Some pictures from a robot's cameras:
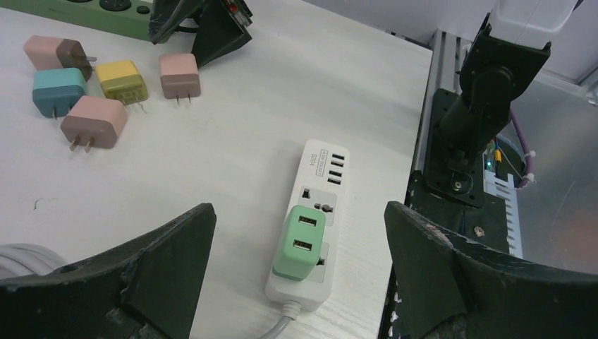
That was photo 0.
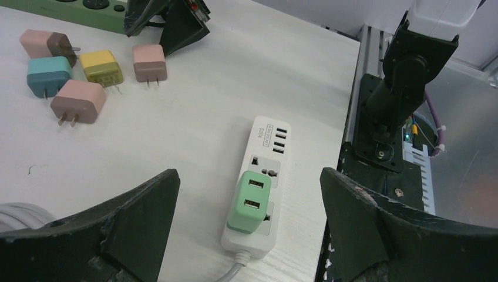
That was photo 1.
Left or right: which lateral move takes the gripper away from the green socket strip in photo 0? right
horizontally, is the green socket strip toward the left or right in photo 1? left
